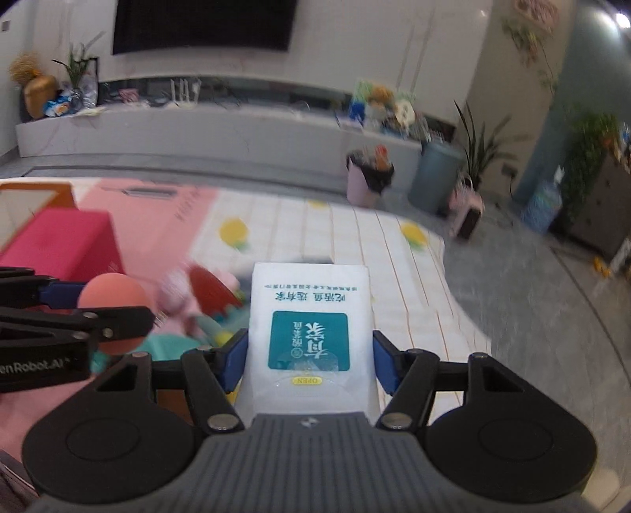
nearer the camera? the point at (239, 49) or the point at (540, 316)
the point at (540, 316)

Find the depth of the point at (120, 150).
1.52 metres

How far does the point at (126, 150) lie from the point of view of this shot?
1.53 metres

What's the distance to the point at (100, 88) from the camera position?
1.43 metres

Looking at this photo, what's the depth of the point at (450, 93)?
1.51 metres

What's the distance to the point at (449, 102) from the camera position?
1.55 metres

